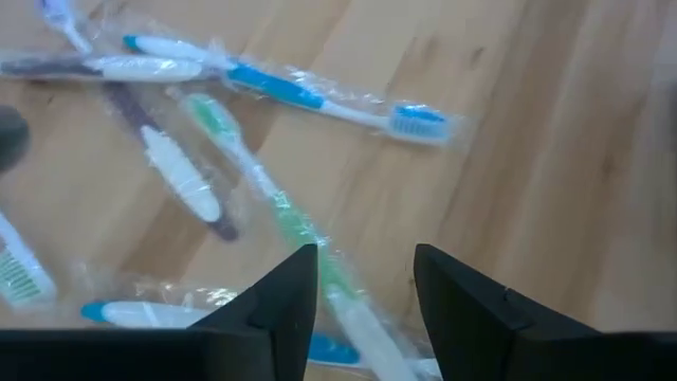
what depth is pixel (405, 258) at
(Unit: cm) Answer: ~15.9 cm.
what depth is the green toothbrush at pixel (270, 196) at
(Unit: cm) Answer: ~16.6 cm.
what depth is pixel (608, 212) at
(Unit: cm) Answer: ~16.8 cm.
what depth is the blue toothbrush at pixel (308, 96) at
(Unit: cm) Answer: ~18.1 cm.
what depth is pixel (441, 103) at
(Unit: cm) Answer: ~18.5 cm.
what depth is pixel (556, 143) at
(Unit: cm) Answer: ~17.9 cm.
